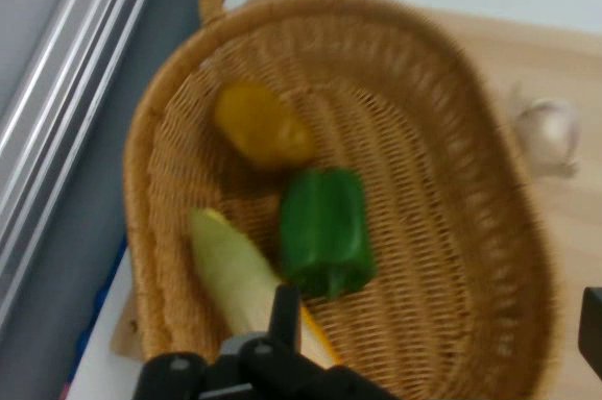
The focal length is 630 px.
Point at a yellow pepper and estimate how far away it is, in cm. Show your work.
Pixel: (262, 129)
Edge pixels: (224, 87), (301, 165)
Size in pixels = √((301 - 224)² + (165 - 87)²) = 110 px
True size ≈ 8.5 cm
Depth = focal length · true size / size in pixels = 630 · 8.5 / 110 = 48.7 cm
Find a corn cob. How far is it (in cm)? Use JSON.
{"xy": [232, 265], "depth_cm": 42.2}
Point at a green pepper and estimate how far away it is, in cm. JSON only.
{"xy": [327, 232], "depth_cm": 41.6}
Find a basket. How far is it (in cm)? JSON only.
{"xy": [467, 254], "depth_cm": 45.5}
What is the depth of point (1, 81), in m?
0.594
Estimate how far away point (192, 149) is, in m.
0.500
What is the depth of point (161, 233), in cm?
45.2
